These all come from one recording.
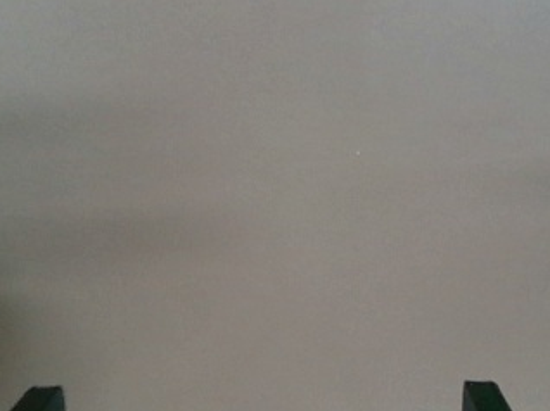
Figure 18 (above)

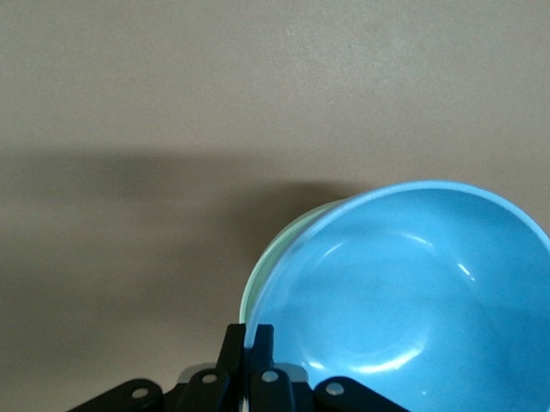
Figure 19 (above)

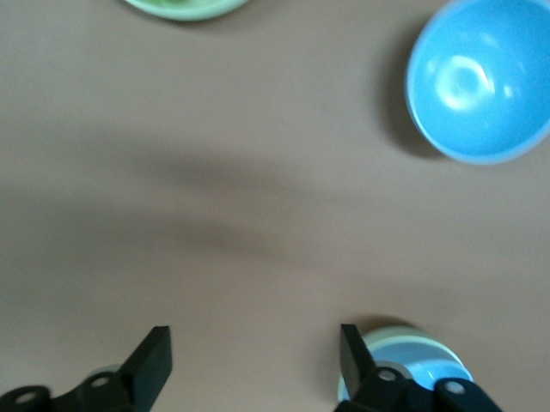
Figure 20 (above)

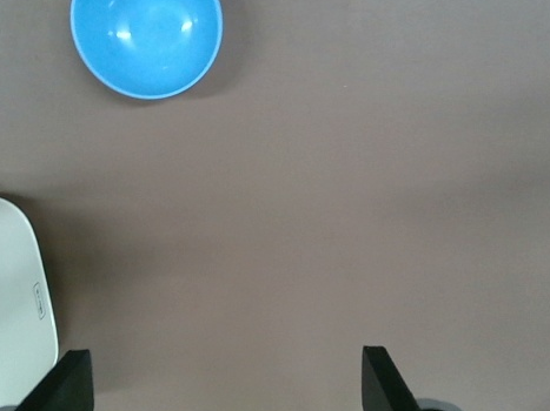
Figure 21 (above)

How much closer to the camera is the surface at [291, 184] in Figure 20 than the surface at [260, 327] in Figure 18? 23.9 cm
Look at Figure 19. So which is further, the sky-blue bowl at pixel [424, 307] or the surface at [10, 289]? The surface at [10, 289]
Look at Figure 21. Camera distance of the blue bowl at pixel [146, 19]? About 43.2 cm
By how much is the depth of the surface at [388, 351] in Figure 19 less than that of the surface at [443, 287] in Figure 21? 38.9 cm
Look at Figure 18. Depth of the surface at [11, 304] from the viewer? About 57.6 cm
